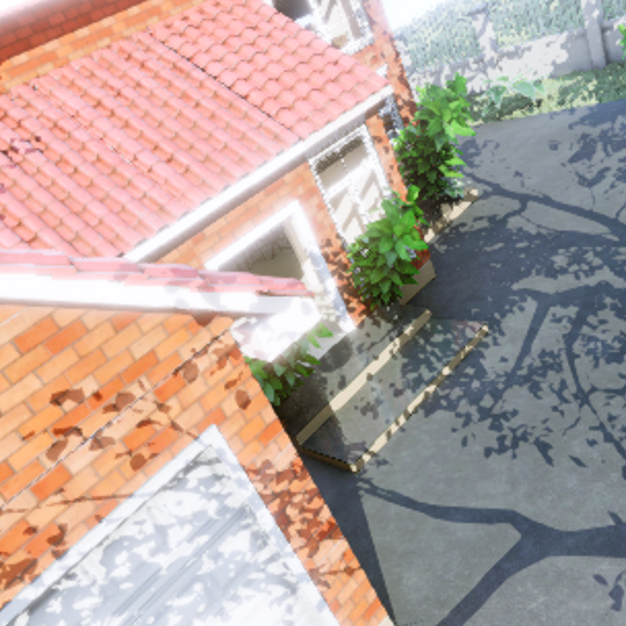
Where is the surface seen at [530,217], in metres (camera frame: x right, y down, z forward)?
(3.99, -1.72, 12.08)

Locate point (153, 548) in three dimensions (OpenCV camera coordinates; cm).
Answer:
(-103, 153, 420)

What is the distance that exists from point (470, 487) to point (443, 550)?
86 centimetres

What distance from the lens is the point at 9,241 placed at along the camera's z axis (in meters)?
7.49

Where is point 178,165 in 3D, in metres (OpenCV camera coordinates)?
(-1.71, -1.86, 8.62)

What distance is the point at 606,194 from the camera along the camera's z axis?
1159 centimetres

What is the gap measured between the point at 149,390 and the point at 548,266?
7.88m

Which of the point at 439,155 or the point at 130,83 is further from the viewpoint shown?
the point at 439,155

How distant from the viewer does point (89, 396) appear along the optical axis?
377 cm

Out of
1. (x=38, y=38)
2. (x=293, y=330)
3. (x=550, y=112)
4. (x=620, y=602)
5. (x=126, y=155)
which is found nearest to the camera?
(x=293, y=330)

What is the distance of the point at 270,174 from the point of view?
9.22m

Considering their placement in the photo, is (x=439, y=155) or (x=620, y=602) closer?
(x=620, y=602)

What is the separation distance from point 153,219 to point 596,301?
590cm

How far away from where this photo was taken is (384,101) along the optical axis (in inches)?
566

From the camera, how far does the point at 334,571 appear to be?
5.09m

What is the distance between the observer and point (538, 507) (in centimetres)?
628

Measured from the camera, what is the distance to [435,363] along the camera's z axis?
29.3 feet

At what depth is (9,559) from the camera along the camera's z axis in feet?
11.6

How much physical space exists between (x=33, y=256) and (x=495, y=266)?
28.9ft

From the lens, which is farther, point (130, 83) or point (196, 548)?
point (130, 83)

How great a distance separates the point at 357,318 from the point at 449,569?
4.97 m

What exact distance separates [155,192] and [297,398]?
3.34 metres

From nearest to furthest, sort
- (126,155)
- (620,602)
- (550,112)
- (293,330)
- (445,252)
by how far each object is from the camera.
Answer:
1. (293,330)
2. (620,602)
3. (126,155)
4. (445,252)
5. (550,112)
